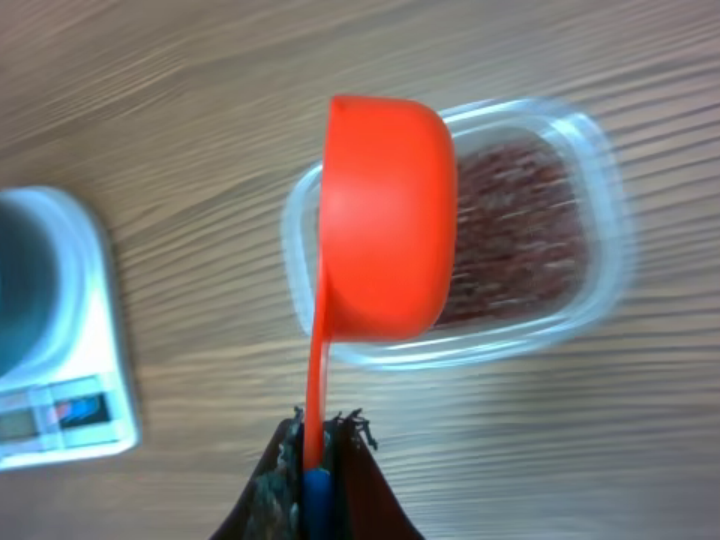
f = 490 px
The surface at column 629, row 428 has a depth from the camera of 28.2cm.
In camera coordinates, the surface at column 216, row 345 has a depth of 35.5cm.
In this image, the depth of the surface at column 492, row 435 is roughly 30.2cm.
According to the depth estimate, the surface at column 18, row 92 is 41.8cm from the camera.
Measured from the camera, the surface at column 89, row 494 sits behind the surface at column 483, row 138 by 11.4cm.
